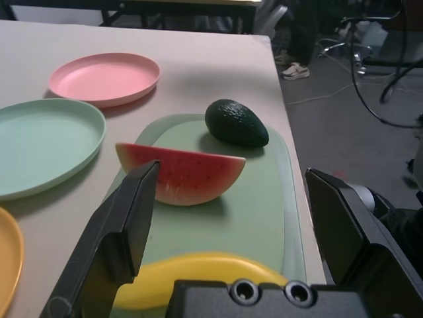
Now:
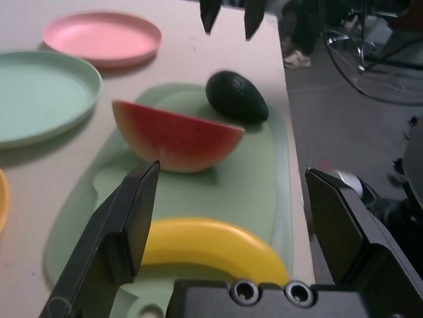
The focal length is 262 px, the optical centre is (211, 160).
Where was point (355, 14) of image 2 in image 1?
[348, 21]
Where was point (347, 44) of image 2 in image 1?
[343, 50]
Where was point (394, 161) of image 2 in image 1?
[408, 162]
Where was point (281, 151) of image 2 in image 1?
[285, 172]
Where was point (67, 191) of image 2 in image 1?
[79, 235]
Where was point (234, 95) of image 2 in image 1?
[233, 122]
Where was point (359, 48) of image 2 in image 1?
[355, 53]
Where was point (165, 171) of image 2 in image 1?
[171, 206]
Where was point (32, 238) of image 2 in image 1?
[47, 286]
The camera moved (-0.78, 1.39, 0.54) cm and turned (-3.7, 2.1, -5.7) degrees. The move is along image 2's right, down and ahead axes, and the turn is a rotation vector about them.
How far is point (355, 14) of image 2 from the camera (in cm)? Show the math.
In image 1: (348, 21)
Lens distortion: small
Without the rotation = (348, 21) rotated by (3.7, -2.1, 5.7) degrees = (355, 16)
Disparity in y = 16 - 14 = 2 px, too small to triangulate
Estimated depth ≈ 251.3 cm
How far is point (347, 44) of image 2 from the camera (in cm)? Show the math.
In image 1: (343, 50)
Lens distortion: small
Without the rotation = (343, 50) rotated by (3.7, -2.1, 5.7) degrees = (346, 45)
Disparity in x = 346 - 347 = -1 px, too small to triangulate
Estimated depth ≈ 274.3 cm
